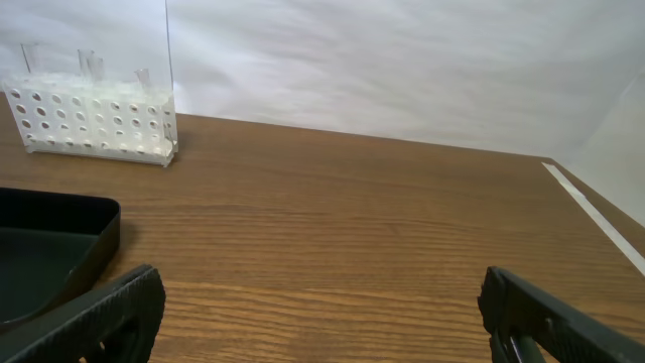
**Question:** Is the black tray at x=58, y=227 on the gripper's right or left side?
**Answer:** Left, no doubt.

**Question:** What's the approach distance from the fingertips to the black tray?
**Answer:** It's 18.6 cm.

